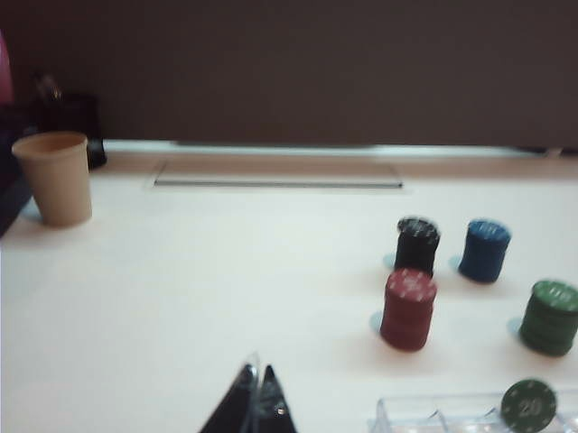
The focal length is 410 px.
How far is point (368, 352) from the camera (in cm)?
33.5
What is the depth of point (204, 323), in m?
0.355
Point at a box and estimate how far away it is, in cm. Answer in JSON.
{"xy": [433, 418], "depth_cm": 28.5}
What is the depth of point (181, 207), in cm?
53.9
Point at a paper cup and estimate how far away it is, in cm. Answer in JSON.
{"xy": [57, 177], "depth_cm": 45.4}
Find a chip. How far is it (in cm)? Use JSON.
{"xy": [528, 407], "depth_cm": 27.1}
